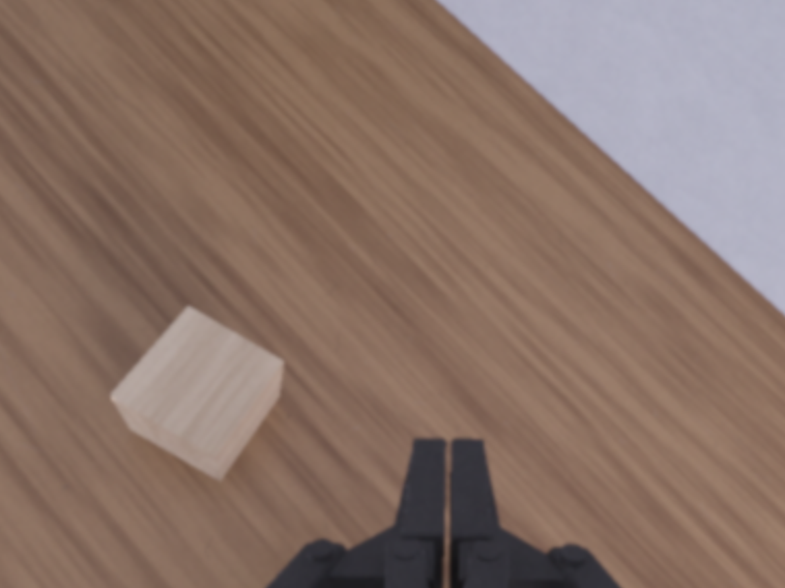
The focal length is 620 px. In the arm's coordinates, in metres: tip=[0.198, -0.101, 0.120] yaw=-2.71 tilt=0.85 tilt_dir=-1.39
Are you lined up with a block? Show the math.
Block: at (199, 392)
Spot straight below the gripper: (376, 526)
Offset right in the picture ≈ -0.069 m
Offset up in the picture ≈ 0.033 m
Picture right, in the arm's axes = (cos(yaw), sin(yaw)) = (cos(-2.71), sin(-2.71)) = (-0.908, -0.418)
Picture up, in the arm's axes = (-sin(yaw), cos(yaw)) = (0.418, -0.908)
Move = offset right · picture right + offset up · picture up = -0.069 · (-0.908, -0.418) + 0.033 · (0.418, -0.908) = (0.076, -0.001) m
New position = tip + move = (0.198, -0.101) + (0.076, -0.001) = (0.274, -0.102) m
Distance to move = √(0.076² + (-0.001)²) = 0.076 m
Lined up (within 0.02 m)? 0.076 ≥ 0.02, so no
